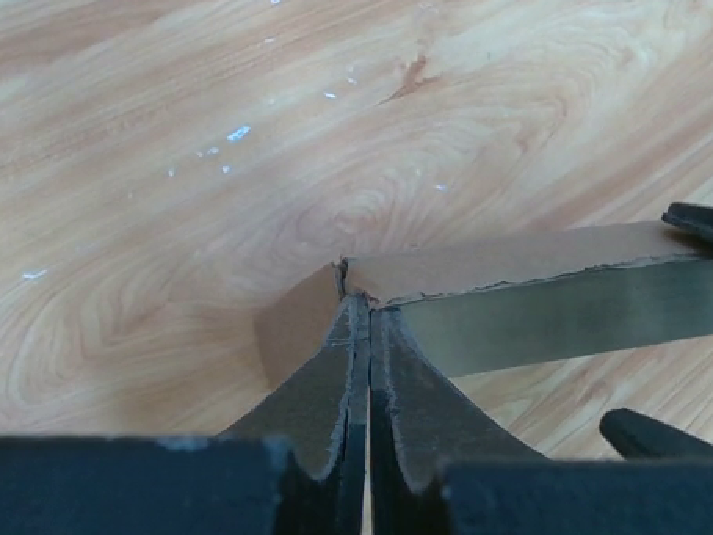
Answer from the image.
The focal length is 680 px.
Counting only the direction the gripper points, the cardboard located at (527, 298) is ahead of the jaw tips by 1.1 centimetres.
